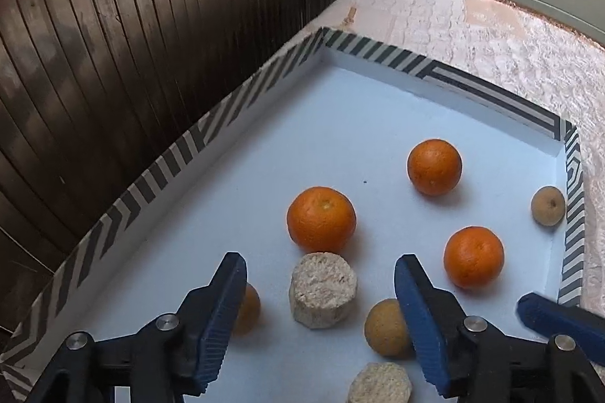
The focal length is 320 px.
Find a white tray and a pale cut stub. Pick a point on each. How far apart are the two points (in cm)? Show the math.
White tray: at (339, 119), depth ≈ 22.5 cm
Pale cut stub: at (324, 283), depth ≈ 13.4 cm
Gap in the image plane ≈ 8.9 cm
Depth gap = 22.5 - 13.4 = 9.1 cm
Straight-line distance = √(gap in the image plane² + depth gap²) = √(8.9² + 9.1²) = 12.7 cm
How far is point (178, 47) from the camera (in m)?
0.307
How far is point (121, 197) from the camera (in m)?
0.140
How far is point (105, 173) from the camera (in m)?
0.260
